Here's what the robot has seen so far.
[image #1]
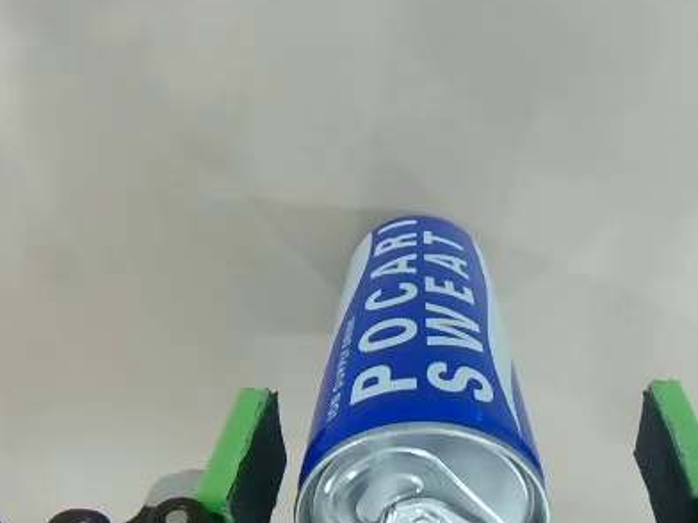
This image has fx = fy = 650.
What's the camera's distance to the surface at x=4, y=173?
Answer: 0.241 m
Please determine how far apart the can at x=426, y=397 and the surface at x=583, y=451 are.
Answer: 0.182 m
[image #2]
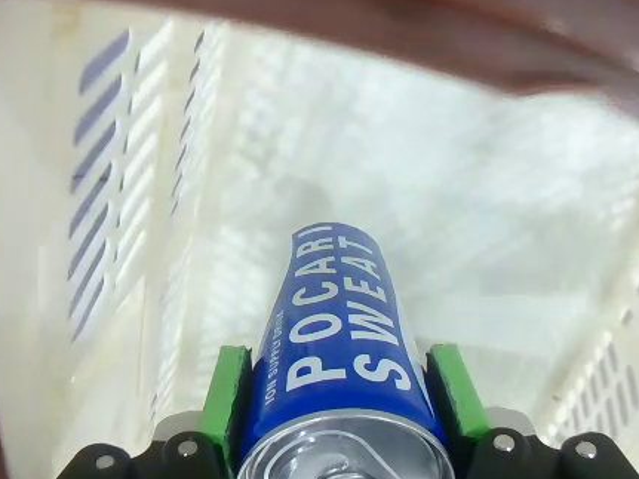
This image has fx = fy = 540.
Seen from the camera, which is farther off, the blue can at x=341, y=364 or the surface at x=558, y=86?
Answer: the blue can at x=341, y=364
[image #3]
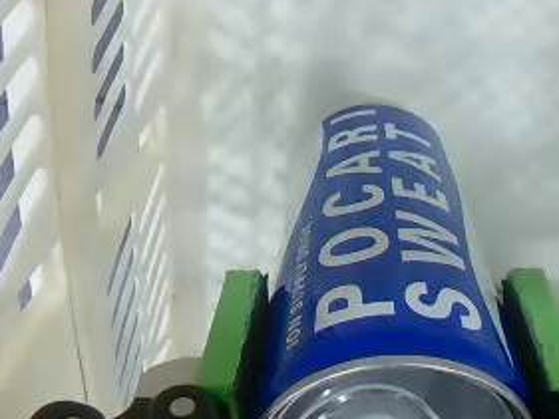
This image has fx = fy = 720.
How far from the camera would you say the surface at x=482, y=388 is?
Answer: 0.106 m
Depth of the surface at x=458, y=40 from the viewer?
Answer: 0.210 m
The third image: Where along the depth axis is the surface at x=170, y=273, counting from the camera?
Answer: 0.256 m
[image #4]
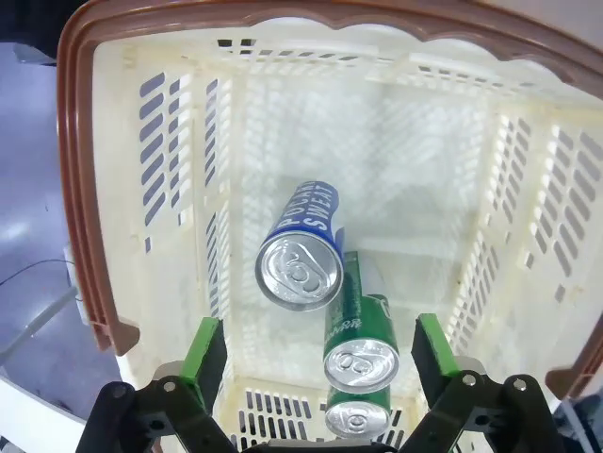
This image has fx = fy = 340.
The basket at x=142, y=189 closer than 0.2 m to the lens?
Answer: yes
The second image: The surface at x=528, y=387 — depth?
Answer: 0.310 m
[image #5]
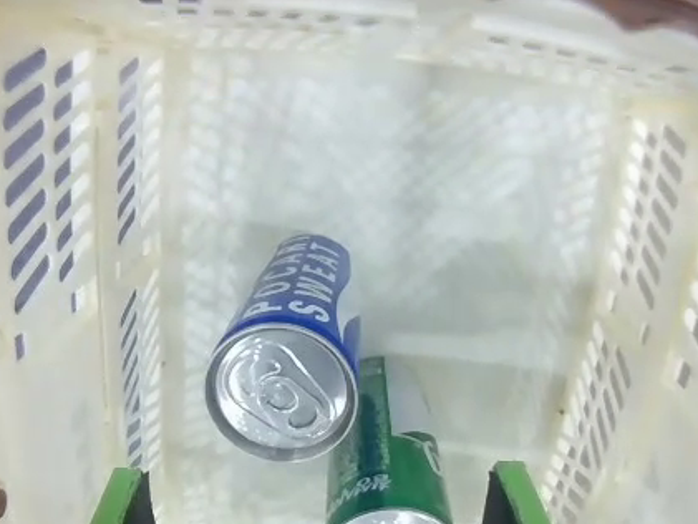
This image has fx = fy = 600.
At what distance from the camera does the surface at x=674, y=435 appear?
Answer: 0.209 m
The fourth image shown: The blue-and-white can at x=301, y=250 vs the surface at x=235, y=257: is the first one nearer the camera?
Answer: yes
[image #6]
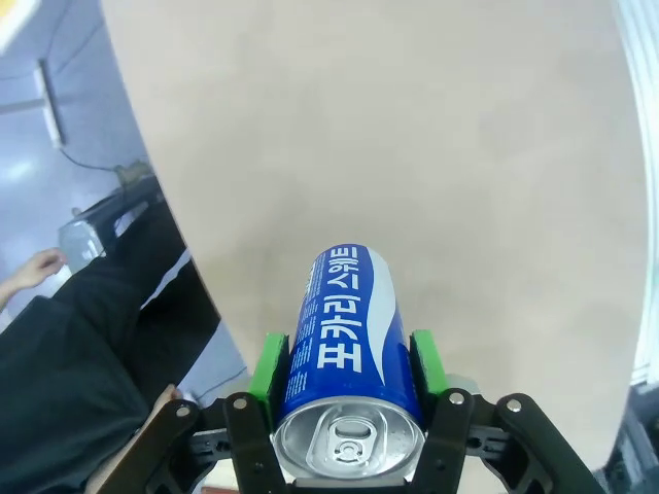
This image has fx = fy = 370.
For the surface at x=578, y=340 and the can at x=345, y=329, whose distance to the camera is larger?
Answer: the surface at x=578, y=340
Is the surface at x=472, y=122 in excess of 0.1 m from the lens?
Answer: yes
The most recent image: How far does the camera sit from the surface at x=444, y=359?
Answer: 0.475 m
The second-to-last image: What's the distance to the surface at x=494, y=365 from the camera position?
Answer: 0.326 m
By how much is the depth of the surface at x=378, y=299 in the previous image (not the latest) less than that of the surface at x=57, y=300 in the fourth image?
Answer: 1.269 m
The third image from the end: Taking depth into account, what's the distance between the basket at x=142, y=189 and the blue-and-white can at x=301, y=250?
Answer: 0.091 m
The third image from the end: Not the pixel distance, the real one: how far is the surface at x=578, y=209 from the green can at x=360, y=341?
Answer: 0.157 m
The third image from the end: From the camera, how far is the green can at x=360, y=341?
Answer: 0.209 m
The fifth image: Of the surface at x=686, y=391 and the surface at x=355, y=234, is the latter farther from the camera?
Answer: yes
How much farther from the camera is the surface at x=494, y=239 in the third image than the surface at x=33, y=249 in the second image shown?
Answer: 0.152 m
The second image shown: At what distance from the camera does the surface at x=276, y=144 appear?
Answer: 0.257 m
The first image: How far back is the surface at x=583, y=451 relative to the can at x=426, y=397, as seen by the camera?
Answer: 0.148 m
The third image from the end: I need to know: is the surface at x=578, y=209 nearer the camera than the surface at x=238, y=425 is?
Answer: yes
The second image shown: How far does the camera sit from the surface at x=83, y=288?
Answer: 0.126 m
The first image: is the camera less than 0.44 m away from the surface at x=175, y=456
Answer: yes
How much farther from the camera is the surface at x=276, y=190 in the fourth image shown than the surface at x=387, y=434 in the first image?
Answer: 0.198 m
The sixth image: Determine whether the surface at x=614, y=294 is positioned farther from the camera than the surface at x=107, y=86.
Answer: no
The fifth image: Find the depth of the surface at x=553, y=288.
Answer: 0.312 m
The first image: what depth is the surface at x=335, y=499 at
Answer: 0.120 m
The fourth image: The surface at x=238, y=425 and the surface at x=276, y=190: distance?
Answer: 0.262 m
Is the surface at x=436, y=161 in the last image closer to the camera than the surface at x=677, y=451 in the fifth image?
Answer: no
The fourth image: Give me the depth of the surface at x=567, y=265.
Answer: 0.153 m
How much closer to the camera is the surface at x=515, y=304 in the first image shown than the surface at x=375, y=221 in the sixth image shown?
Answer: 0.175 m
